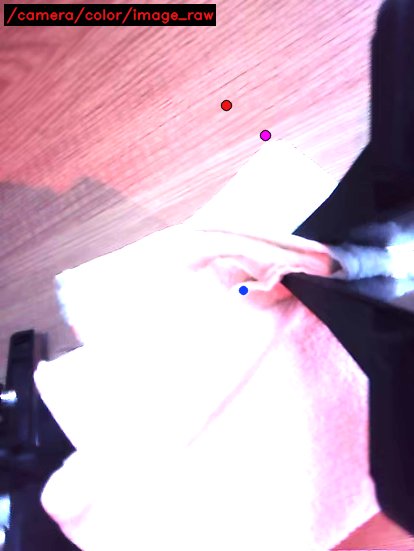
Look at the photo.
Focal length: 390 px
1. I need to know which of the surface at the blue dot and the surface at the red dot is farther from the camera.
The surface at the red dot.
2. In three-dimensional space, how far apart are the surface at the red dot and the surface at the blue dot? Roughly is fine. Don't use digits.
Ninety-two millimetres.
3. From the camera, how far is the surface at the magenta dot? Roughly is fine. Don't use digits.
One hundred seventy-two millimetres.
